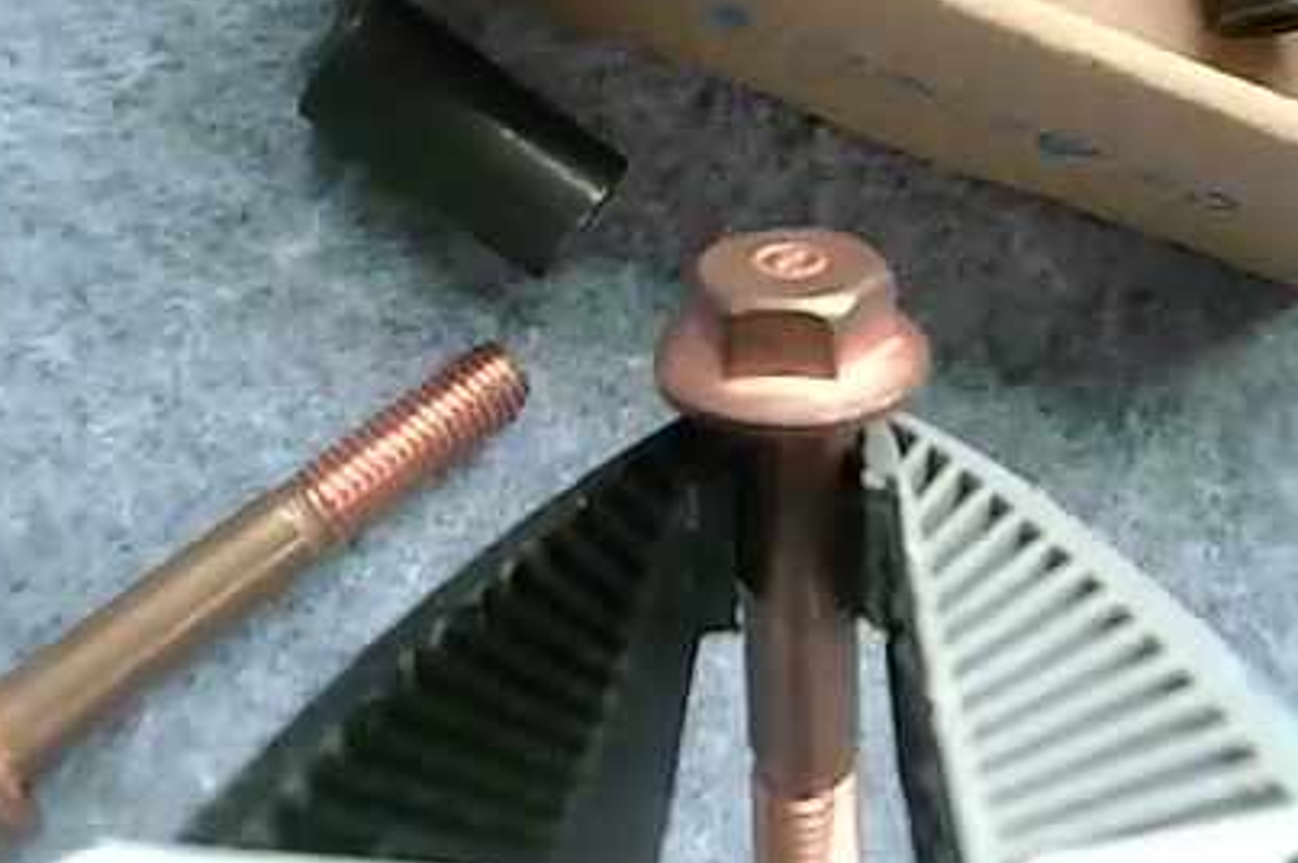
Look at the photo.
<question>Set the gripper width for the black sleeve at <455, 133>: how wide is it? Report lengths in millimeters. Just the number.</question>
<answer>18</answer>
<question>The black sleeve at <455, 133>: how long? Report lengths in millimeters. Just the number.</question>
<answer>34</answer>
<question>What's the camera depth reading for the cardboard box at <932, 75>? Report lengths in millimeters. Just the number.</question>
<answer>165</answer>
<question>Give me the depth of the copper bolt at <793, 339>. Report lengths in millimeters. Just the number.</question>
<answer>107</answer>
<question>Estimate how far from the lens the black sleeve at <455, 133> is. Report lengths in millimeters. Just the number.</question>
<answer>164</answer>
